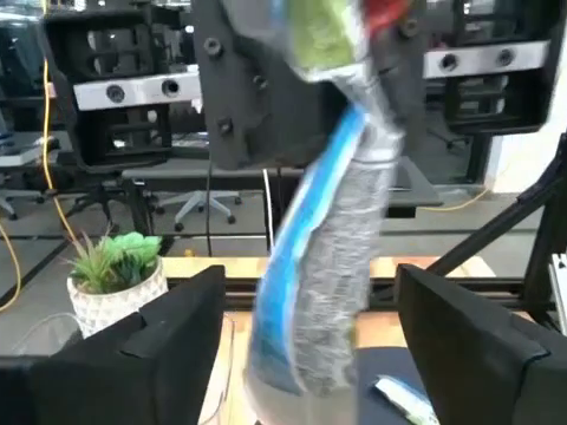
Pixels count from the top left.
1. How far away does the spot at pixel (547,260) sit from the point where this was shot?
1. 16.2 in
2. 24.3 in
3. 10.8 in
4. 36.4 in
2
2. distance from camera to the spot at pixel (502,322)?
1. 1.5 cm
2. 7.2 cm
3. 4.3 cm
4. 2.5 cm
2
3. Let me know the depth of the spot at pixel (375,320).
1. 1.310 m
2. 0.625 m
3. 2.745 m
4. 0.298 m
2
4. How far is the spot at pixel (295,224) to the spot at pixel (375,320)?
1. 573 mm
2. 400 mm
1
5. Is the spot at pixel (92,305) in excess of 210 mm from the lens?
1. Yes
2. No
1
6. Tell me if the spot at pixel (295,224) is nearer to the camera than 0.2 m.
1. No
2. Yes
2
